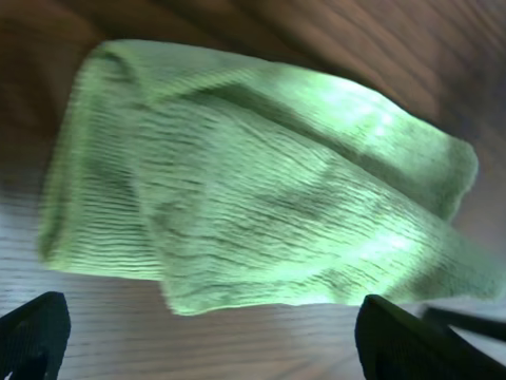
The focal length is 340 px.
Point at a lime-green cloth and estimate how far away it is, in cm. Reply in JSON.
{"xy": [252, 186], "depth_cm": 14.6}
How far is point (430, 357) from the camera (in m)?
0.063
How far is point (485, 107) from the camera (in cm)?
25.8
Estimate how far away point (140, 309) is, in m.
0.176
